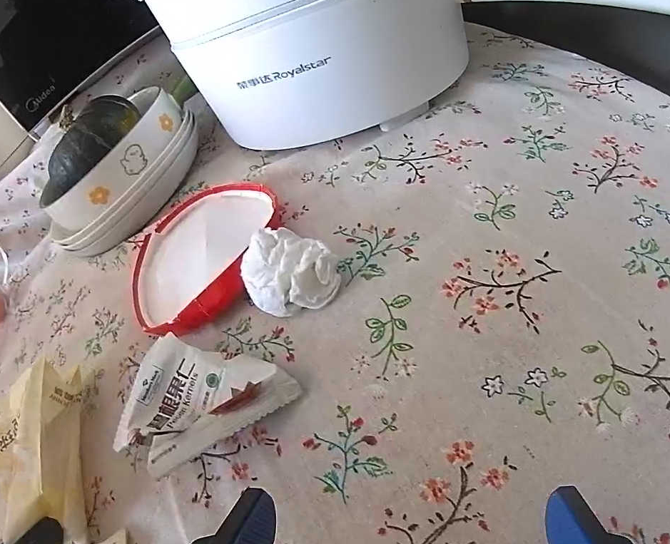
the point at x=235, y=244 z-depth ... 0.26 metres
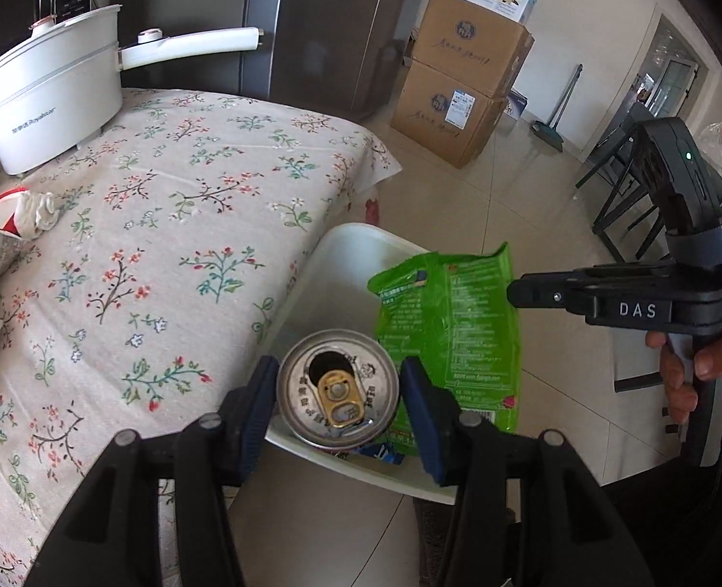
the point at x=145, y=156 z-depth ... 0.22 metres
